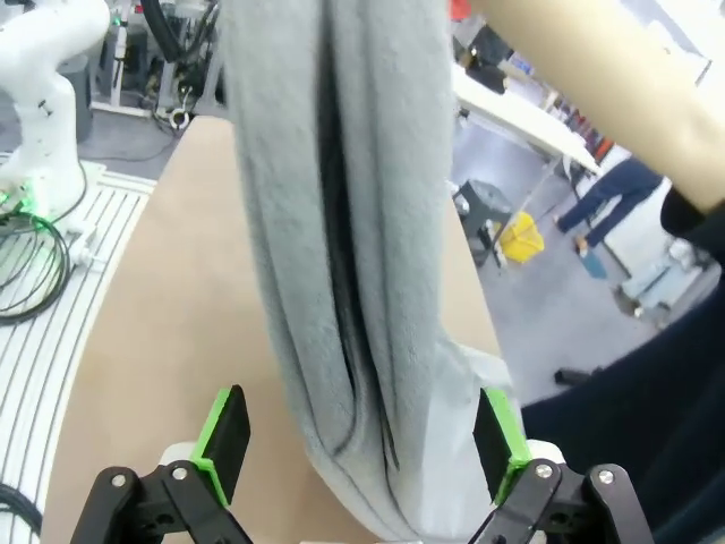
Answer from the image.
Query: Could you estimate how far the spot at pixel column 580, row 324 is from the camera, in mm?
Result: 2381
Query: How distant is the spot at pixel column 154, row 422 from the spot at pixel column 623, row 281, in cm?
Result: 370
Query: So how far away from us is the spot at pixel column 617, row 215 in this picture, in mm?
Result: 2736
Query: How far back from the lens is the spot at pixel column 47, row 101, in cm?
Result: 46
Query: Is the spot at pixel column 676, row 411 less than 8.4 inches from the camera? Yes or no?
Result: No
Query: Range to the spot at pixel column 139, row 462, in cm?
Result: 34
